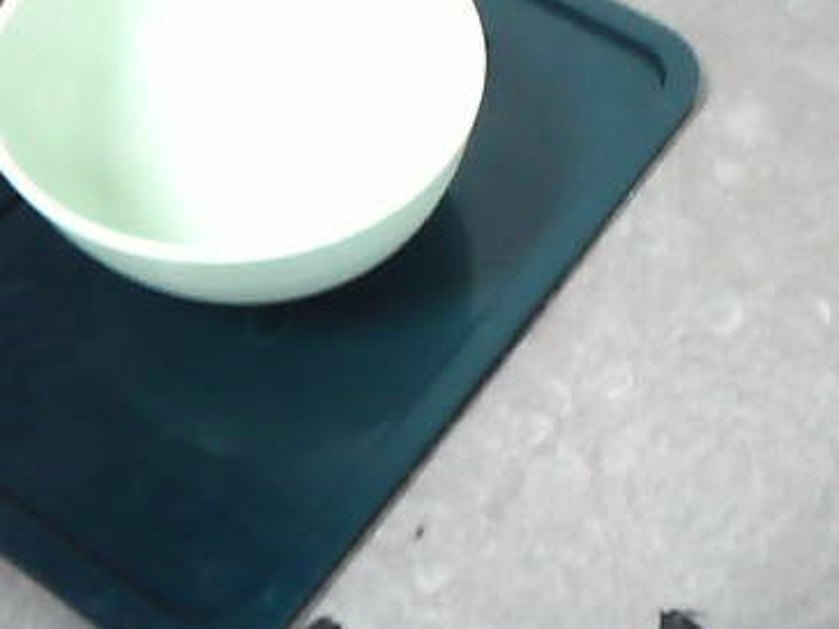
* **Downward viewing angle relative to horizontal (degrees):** 58
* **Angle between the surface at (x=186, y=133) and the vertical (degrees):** 57
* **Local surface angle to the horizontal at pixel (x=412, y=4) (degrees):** 59
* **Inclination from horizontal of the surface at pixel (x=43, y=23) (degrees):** 67
